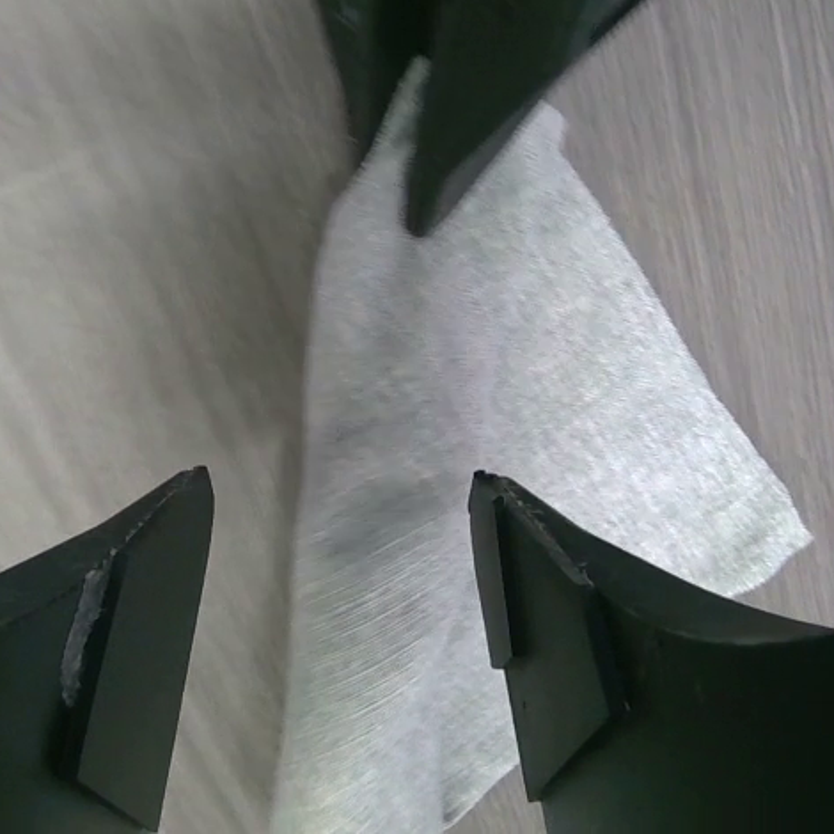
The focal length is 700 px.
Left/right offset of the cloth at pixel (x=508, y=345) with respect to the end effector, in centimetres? Right: 4.7 cm
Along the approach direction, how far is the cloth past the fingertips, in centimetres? Around 6.3 cm
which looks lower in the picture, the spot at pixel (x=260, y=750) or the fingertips The spot at pixel (x=260, y=750)
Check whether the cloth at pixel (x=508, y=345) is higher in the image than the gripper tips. Yes
